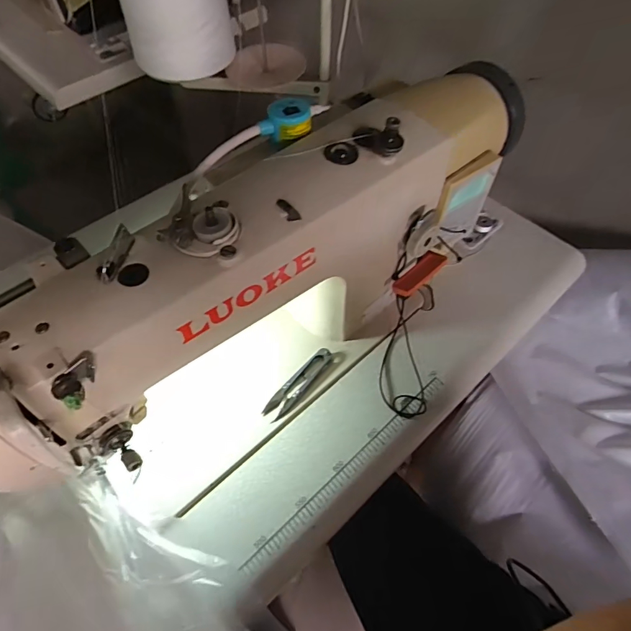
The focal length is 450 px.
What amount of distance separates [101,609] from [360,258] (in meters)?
0.360

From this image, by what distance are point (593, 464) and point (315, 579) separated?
2.277 ft

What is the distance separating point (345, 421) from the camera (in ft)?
1.579

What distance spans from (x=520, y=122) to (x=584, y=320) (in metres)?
0.443

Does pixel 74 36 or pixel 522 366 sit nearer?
pixel 522 366

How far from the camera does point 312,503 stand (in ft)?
1.426

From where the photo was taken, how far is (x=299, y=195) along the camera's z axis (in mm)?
355

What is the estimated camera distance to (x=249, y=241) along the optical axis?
1.078 feet

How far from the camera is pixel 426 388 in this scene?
504mm

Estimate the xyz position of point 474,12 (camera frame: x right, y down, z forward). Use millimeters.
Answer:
(258, -492, 725)

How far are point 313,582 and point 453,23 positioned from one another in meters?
1.166

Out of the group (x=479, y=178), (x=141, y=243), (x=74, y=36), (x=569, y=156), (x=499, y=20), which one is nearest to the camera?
(x=141, y=243)

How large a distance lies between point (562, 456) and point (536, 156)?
0.594 meters

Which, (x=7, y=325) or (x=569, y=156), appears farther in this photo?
(x=569, y=156)

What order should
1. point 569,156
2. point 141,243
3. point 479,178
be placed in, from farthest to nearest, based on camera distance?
point 569,156, point 479,178, point 141,243

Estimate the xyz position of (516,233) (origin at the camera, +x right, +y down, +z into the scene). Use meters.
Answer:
(0.291, -0.118, 0.646)

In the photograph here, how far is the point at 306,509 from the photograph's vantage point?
432 millimetres

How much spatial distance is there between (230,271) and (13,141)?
2.098m

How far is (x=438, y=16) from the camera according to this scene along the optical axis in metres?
0.755

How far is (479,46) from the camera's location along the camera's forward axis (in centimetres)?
73.8

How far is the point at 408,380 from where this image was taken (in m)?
0.507

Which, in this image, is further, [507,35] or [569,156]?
[569,156]

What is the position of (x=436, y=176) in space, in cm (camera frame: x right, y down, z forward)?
(12.0, -13.8, 44.1)
